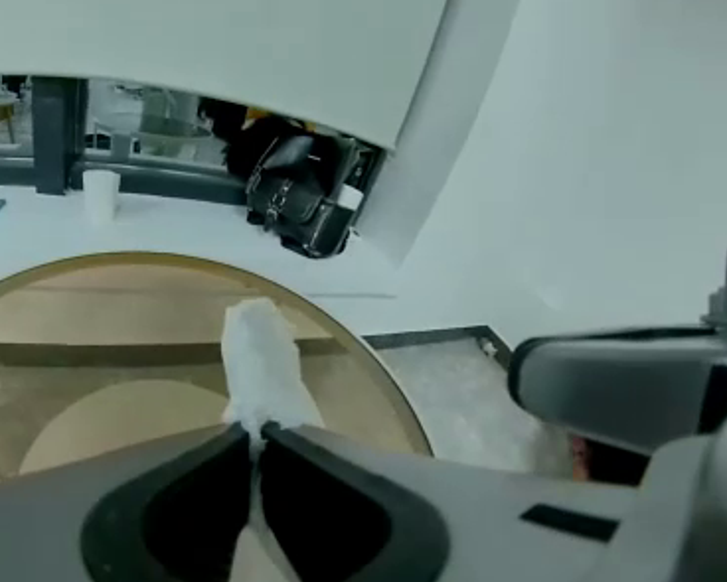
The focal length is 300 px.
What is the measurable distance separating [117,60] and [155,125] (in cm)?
31.4

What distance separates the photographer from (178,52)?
16.12 inches

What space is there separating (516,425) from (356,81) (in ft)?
4.89

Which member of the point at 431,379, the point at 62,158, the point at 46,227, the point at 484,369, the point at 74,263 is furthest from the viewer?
the point at 484,369

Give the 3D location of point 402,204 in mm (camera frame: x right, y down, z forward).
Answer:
(121, -255, 901)

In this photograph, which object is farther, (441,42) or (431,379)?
(431,379)

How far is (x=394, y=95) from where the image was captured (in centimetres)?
76.3

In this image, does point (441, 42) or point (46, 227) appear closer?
point (46, 227)

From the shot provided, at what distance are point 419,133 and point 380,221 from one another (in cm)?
29.1

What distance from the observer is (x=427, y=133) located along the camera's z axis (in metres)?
0.81

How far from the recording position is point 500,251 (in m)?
1.21

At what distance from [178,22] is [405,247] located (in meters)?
0.79

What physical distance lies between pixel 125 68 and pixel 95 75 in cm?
6.3

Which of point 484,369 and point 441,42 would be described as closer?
point 441,42

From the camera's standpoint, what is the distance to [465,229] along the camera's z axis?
974 millimetres

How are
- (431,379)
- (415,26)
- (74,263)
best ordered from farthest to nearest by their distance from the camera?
(431,379)
(415,26)
(74,263)

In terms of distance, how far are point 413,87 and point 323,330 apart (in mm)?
746

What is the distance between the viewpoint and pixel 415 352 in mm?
1349

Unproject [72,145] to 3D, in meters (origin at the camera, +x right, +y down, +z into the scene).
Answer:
(-0.676, -0.372, 0.445)

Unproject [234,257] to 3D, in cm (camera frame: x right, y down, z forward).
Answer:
(-27.4, -7.3, 59.7)

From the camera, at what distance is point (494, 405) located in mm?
1372

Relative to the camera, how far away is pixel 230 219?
710 mm

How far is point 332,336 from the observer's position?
45.4 cm
